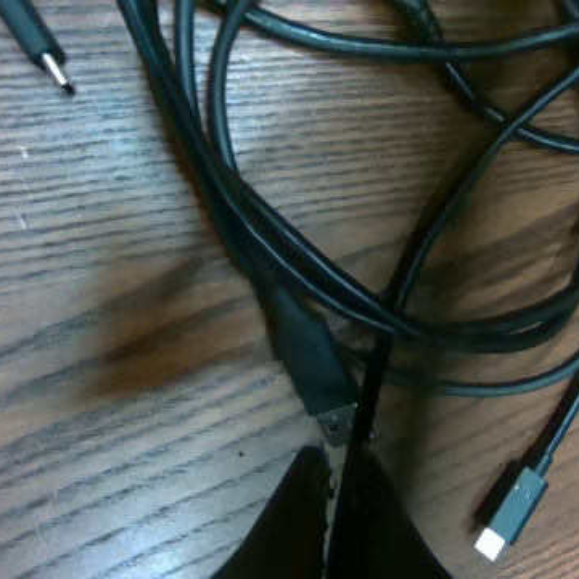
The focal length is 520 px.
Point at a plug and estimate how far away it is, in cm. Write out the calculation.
Pixel: (505, 509)
Edge pixels: (485, 497), (525, 524)
Size in the image = √((525 − 485)² + (524 − 497)²) = 48 px
Physical size ≈ 1.5 cm
Distance = focal length × physical size ÷ size in the image = 520 × 1.5 ÷ 48 = 16.2 cm
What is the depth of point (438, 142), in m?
0.15
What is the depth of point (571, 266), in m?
0.17
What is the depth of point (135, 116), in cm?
12.3
